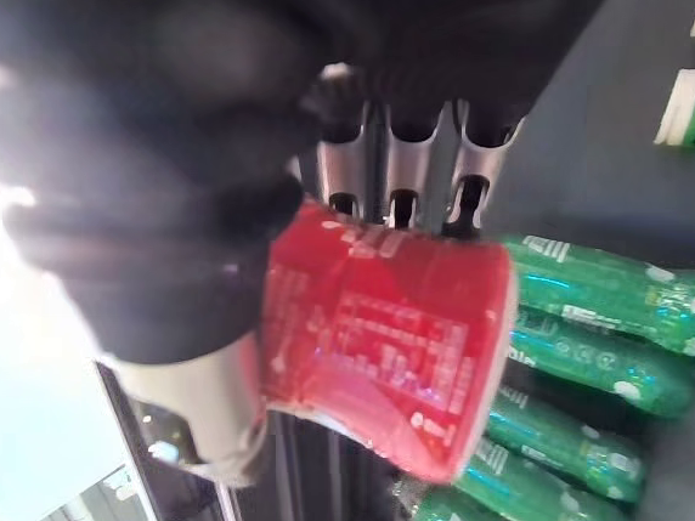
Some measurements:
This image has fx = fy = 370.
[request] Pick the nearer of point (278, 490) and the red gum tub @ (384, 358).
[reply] The closer one is the red gum tub @ (384, 358).
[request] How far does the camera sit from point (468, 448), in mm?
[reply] Looks like 80 mm.
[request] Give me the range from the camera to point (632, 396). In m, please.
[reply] Roughly 0.324 m.
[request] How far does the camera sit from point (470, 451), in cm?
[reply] 8.1 cm, roughly.
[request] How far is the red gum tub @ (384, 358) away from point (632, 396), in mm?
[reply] That's roughly 355 mm.
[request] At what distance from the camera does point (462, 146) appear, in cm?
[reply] Point (462, 146) sits about 11.1 cm away.
